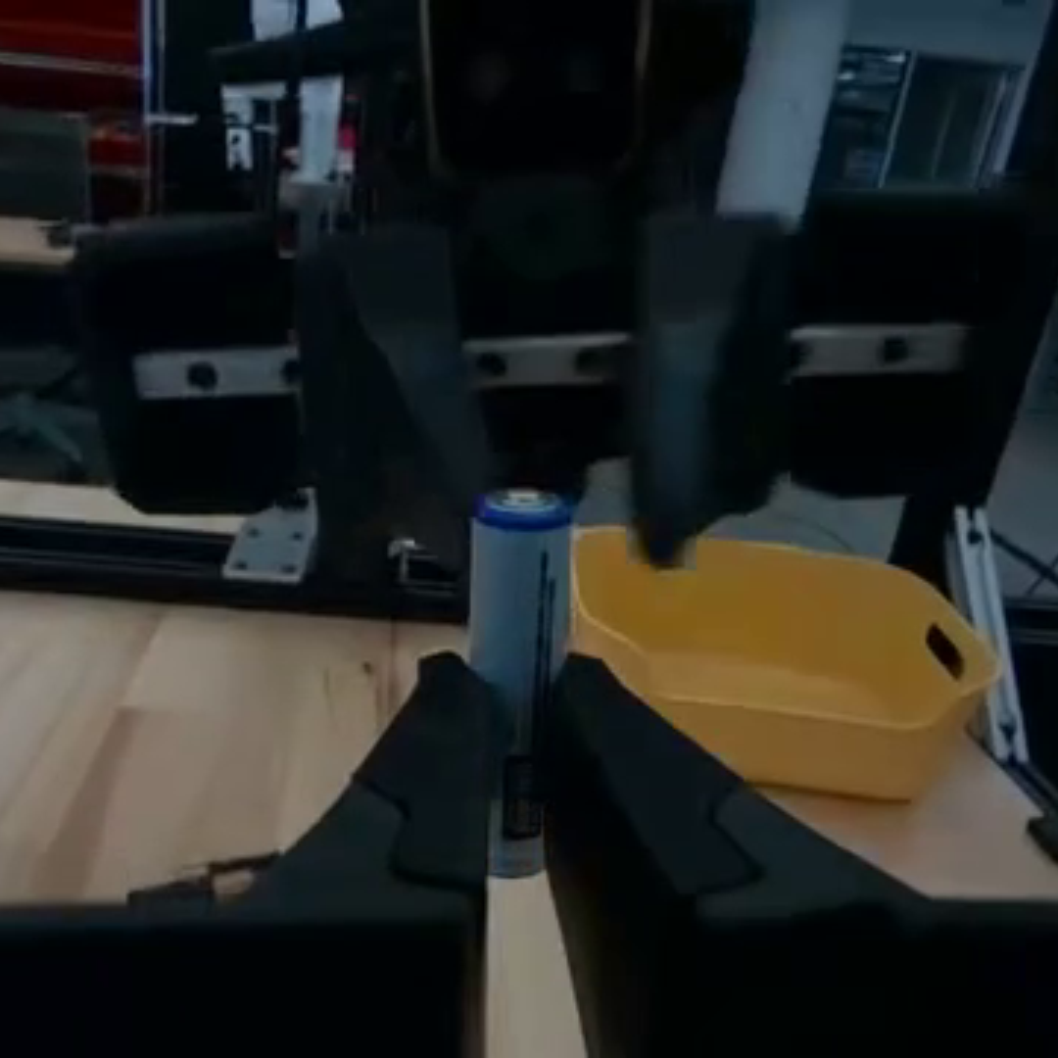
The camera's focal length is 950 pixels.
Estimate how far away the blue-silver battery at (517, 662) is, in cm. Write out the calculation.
Physical span ≈ 4.2 cm
Opposite edges: (511, 877), (523, 492)
Apparent span = √((523 - 511)² + (877 - 492)²) = 385 px
Distance = focal length × physical span / apparent span = 950 × 4.2 / 385 = 10.4 cm
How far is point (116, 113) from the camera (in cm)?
337.8
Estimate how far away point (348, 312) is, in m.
0.172
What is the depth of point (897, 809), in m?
0.468
